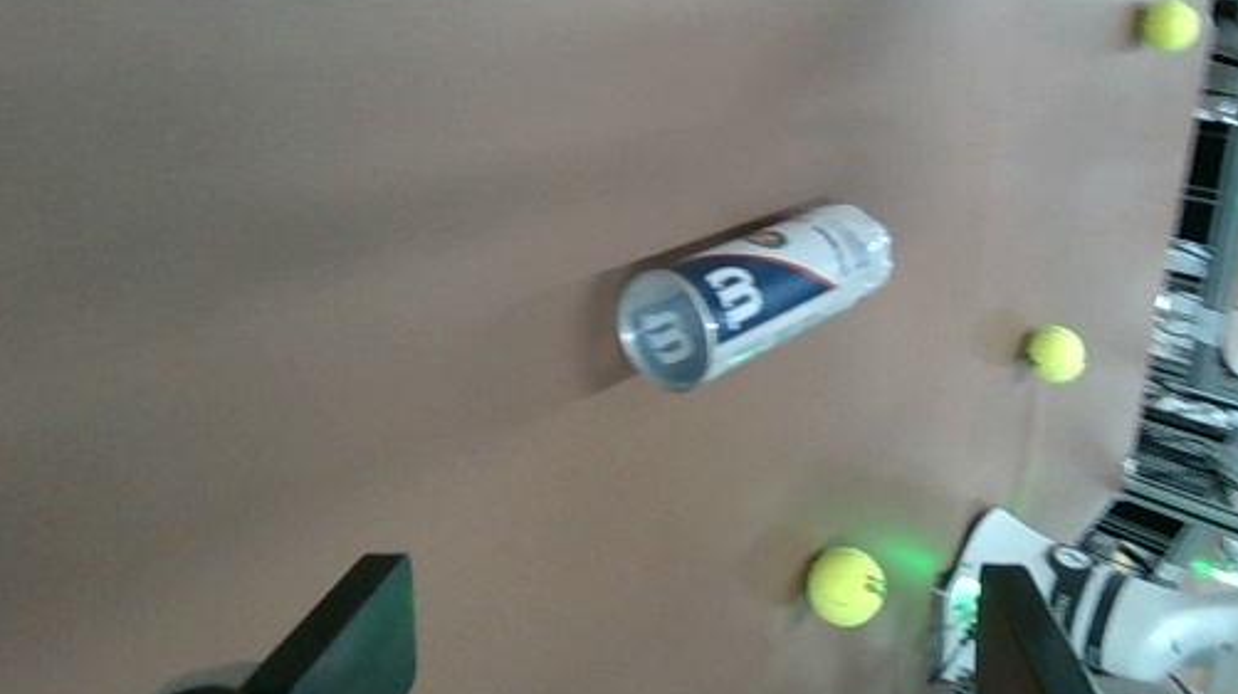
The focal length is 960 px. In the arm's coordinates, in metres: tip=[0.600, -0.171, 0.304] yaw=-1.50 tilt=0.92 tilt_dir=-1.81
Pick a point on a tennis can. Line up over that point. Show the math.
Tennis can: pixel (749, 295)
Where the gripper would land: (65, 262)
Gap right in the image ≈ 0.329 m
Gap up in the image ≈ -0.106 m
Image right, in the arm's axes = (cos(yaw), sin(yaw)) = (cos(-1.50), sin(-1.50)) = (0.071, -0.997)
Image up, in the arm's axes = (-sin(yaw), cos(yaw)) = (0.997, 0.071)
Move = gap right × image right + gap up × image up = 0.329 × (0.071, -0.997) + (-0.106) × (0.997, 0.071) = (-0.082, -0.336) m
New position = tip + move = (0.600, -0.171) + (-0.082, -0.336) = (0.518, -0.507) m
Length of the move = √((-0.082)² + (-0.336)²) = 0.346 m
Lined up to begin with (within 0.02 m)? 0.346 ≥ 0.02, so no
